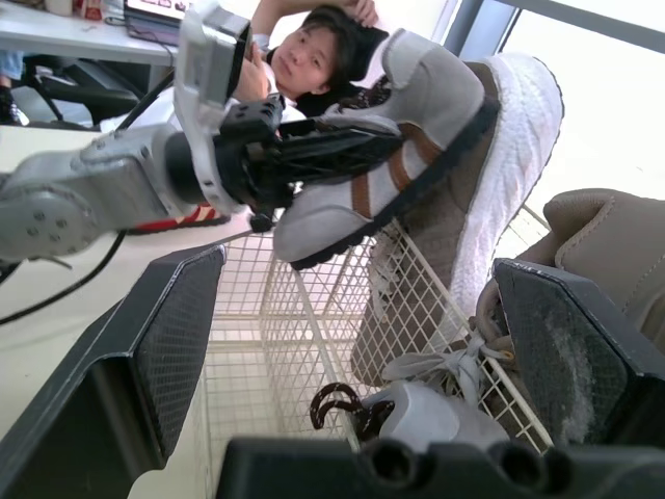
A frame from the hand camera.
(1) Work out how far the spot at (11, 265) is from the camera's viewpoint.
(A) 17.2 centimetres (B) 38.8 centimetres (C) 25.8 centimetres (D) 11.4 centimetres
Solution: (C) 25.8 centimetres
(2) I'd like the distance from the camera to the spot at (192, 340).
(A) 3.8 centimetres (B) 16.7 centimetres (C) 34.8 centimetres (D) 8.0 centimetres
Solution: (D) 8.0 centimetres
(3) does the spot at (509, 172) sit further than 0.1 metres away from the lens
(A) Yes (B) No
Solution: (A) Yes
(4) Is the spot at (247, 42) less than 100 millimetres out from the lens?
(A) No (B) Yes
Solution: (A) No
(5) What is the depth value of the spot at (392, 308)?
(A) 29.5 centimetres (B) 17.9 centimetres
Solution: (A) 29.5 centimetres
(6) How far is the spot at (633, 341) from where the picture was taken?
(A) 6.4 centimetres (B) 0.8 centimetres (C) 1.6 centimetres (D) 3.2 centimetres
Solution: (A) 6.4 centimetres
